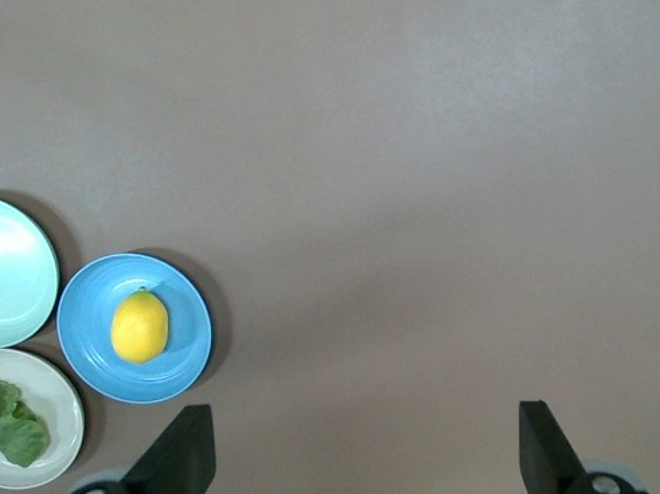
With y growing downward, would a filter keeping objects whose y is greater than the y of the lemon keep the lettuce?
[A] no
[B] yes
[B]
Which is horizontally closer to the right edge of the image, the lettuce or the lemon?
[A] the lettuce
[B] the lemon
[B]
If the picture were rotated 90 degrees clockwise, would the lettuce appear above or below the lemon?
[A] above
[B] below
[A]
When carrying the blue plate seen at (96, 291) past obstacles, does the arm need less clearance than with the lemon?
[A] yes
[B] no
[B]
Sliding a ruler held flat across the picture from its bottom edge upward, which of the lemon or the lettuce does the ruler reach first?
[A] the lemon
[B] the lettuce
[B]
